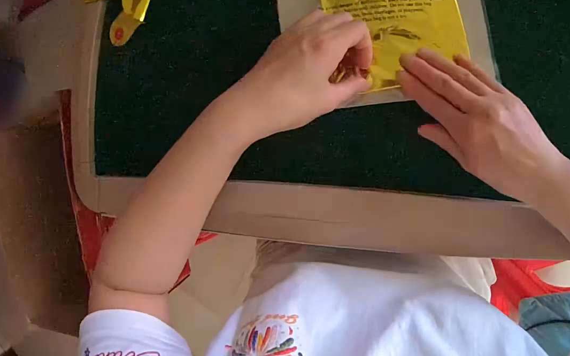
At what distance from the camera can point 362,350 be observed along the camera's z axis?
203 millimetres

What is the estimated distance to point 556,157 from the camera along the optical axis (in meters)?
0.187

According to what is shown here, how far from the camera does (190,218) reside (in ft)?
0.848

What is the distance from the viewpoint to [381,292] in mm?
254

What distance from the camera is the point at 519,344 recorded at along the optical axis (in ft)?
0.603

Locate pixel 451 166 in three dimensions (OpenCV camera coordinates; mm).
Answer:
(144, -13, 262)

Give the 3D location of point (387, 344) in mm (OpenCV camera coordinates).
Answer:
(71, 119, 205)

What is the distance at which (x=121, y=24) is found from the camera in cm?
32.6

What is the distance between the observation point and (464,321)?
212mm

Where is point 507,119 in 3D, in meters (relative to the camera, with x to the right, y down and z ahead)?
(0.164, -0.050, 0.203)

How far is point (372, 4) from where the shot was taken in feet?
0.856

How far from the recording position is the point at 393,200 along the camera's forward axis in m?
0.288
